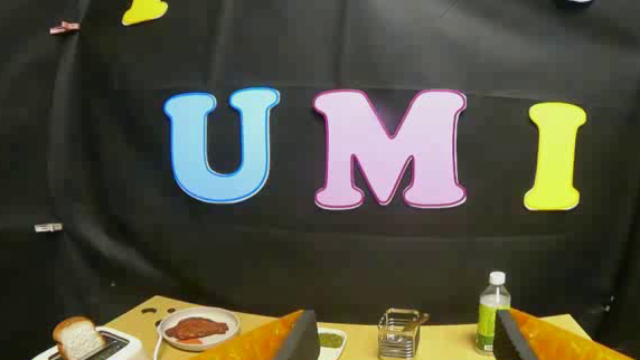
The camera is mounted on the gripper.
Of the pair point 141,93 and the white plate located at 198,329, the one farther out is point 141,93.
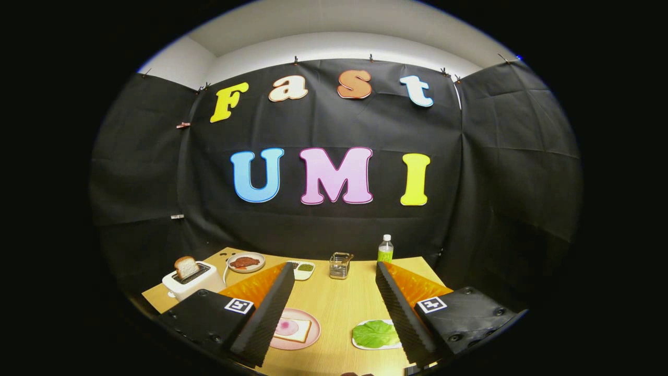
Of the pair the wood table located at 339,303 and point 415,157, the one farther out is point 415,157.
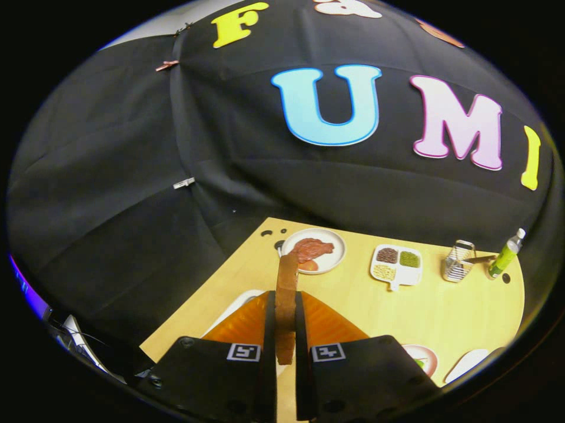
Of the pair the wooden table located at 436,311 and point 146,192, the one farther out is point 146,192.
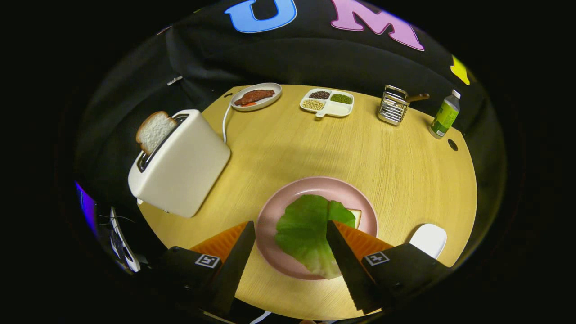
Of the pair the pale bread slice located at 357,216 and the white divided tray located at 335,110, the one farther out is the white divided tray.
